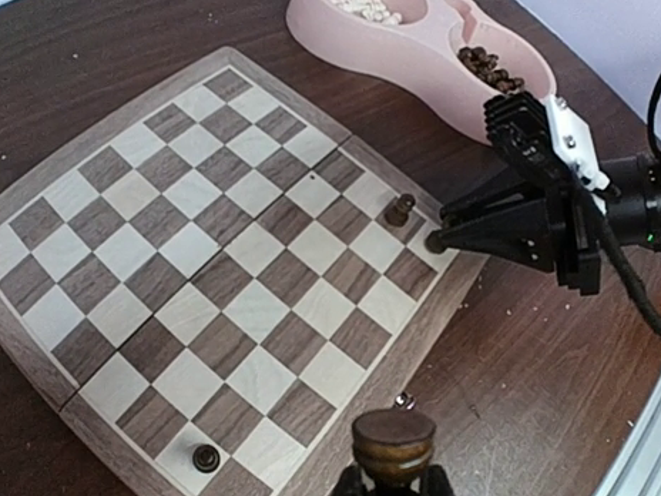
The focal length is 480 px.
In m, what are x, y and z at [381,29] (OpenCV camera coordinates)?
(0.044, -0.205, 0.416)

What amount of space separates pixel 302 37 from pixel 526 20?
1.233 feet

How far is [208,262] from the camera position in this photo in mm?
295

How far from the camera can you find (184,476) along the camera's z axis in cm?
23.3

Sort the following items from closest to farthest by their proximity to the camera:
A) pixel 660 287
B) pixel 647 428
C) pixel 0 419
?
pixel 0 419, pixel 647 428, pixel 660 287

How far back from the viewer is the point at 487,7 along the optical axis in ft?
1.947

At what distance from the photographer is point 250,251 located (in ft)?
1.003

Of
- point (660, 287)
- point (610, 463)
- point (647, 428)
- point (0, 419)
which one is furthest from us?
point (660, 287)

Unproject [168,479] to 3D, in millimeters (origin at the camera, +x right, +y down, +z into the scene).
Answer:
(-90, 124, 230)

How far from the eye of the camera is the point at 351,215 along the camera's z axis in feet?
1.106

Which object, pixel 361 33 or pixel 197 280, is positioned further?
pixel 361 33

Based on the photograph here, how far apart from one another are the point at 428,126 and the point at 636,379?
30.7 centimetres

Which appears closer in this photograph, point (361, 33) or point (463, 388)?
point (463, 388)

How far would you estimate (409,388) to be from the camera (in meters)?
0.312

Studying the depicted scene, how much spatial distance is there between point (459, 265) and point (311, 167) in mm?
130

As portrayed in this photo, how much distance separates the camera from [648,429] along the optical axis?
334 mm

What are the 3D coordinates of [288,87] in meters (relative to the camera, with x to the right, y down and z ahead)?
(-0.037, -0.132, 0.383)

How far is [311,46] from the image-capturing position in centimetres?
44.7

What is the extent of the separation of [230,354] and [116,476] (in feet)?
0.342

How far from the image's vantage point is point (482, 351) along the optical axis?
0.338 m

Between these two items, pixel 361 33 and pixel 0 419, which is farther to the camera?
pixel 361 33

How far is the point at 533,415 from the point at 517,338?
2.46 inches

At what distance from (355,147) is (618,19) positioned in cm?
52.9
